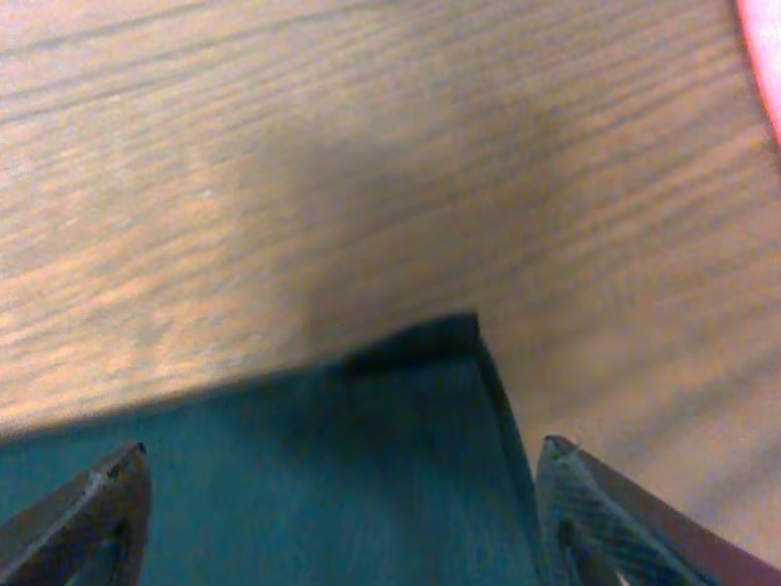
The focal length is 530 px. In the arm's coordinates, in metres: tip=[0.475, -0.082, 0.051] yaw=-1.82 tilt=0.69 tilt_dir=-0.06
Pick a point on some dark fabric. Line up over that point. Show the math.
Dark fabric: at (340, 477)
Spot straight below the gripper: (368, 461)
Gap right in the picture ≈ -0.008 m
Gap up in the picture ≈ -0.004 m
Picture right, in the arm's axes = (cos(yaw), sin(yaw)) = (cos(-1.82), sin(-1.82)) = (-0.247, -0.969)
Picture up, in the arm's axes = (-sin(yaw), cos(yaw)) = (0.969, -0.247)
Move = gap right × picture right + gap up × picture up = -0.008 × (-0.247, -0.969) + (-0.004) × (0.969, -0.247) = (-0.002, 0.009) m
New position = tip + move = (0.475, -0.082) + (-0.002, 0.009) = (0.473, -0.073) m
Distance to move = √((-0.002)² + 0.009²) = 0.009 m
Lined up before the move (within 0.02 m)? 0.009 < 0.02, so yes
